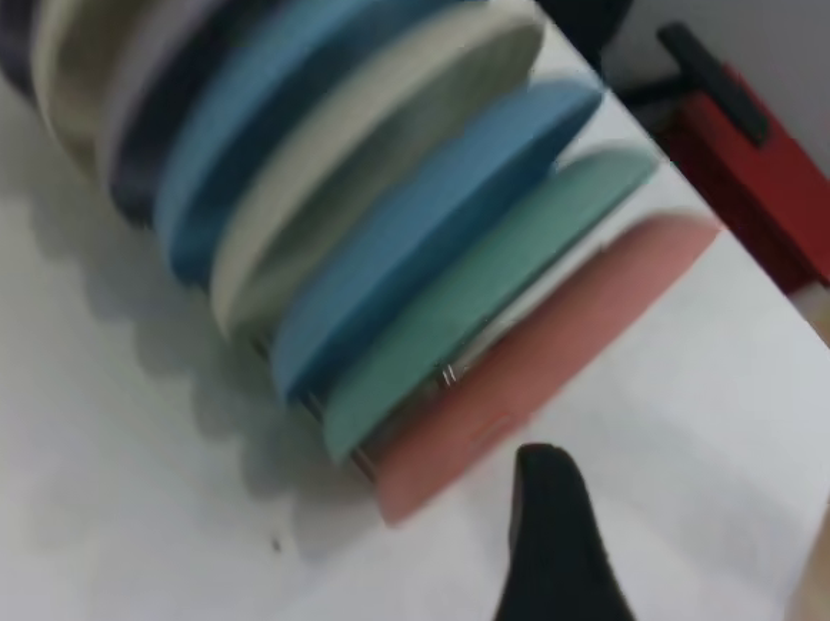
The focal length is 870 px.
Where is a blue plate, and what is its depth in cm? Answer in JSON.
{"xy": [473, 180], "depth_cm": 29.9}
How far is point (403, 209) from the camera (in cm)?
30.8
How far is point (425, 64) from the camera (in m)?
0.304
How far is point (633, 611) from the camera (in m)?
0.506
